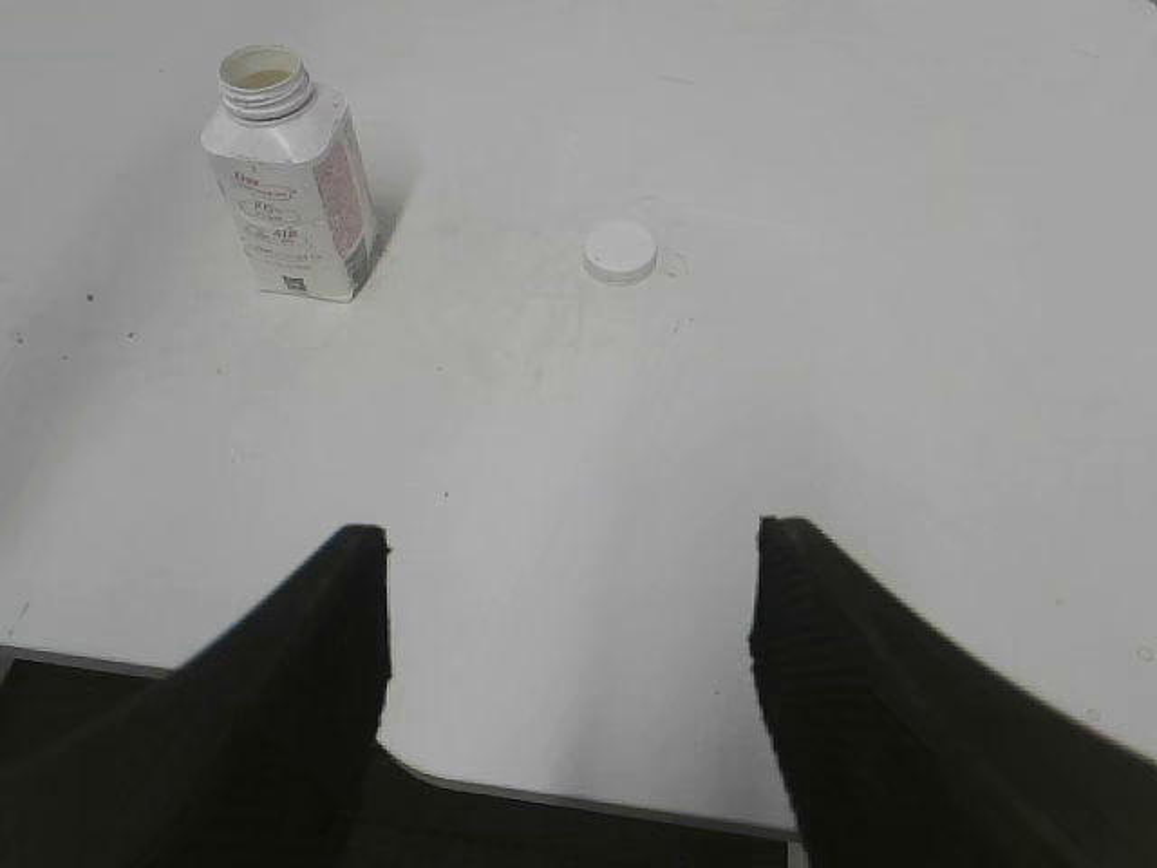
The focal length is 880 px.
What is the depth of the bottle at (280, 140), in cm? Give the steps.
Actual size ≈ 12.8 cm
Edges: (243, 47), (345, 301)
Apparent size = √((345 − 243)² + (301 − 47)²) = 274 px
Depth = focal length × actual size / apparent size = 880 × 12.8 / 274 = 41.1 cm
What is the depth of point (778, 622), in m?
0.11
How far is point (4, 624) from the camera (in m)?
0.36
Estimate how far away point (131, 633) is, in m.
0.36
